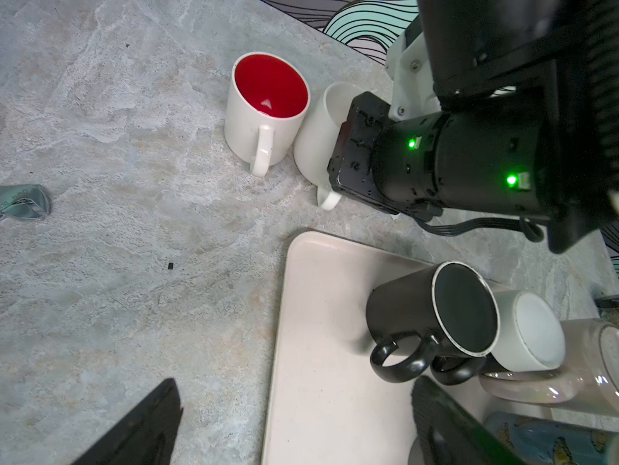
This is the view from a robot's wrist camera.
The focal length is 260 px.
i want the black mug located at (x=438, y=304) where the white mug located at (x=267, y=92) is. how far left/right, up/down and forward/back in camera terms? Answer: left: 15.5 cm / up: 21.5 cm / forward: 8.7 cm
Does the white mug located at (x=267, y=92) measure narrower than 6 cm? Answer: no
